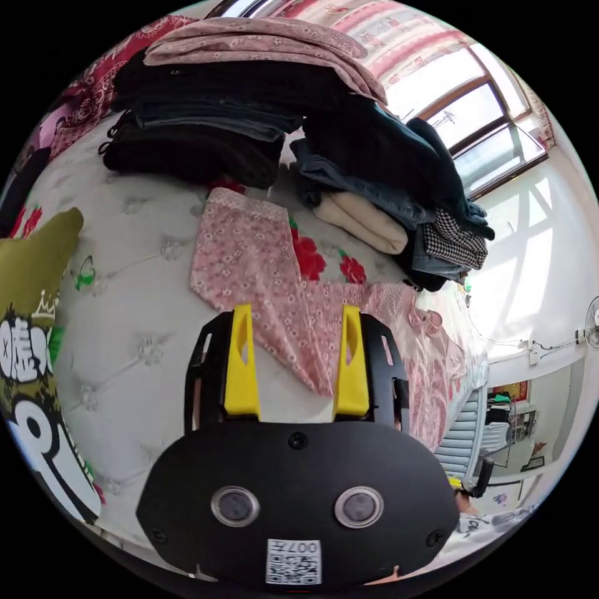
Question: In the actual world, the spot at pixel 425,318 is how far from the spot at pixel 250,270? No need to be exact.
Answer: I get 24 in.

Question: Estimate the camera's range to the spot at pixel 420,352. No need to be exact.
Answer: Roughly 18 in from the viewpoint.

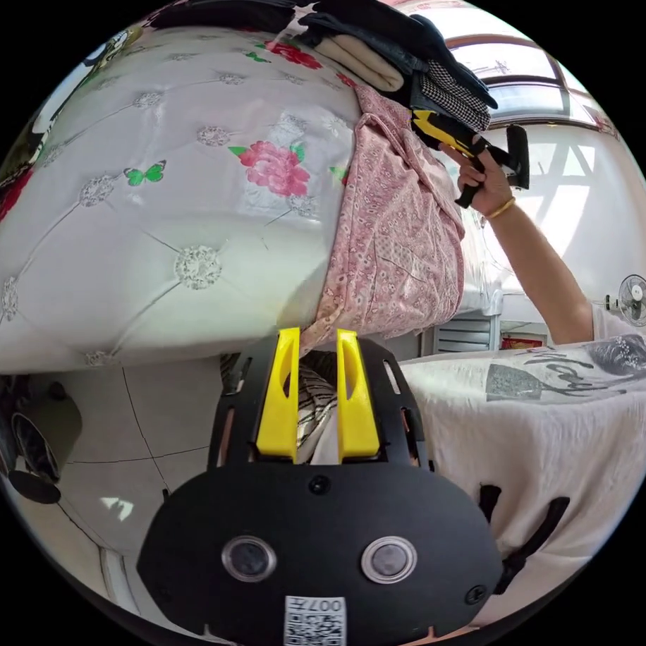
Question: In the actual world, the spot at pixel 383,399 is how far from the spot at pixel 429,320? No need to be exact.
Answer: I get 19 in.

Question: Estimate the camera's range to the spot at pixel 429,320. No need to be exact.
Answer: Roughly 19 in from the viewpoint.

